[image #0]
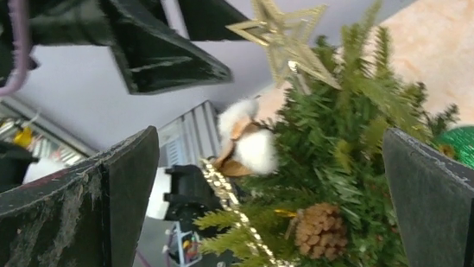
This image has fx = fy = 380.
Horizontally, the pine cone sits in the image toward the right.
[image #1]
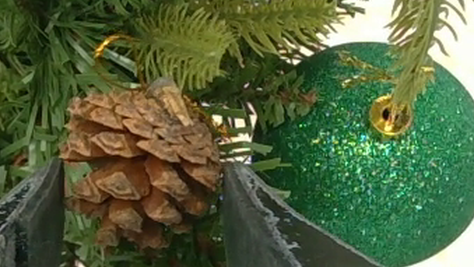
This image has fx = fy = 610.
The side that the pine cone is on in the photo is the left.
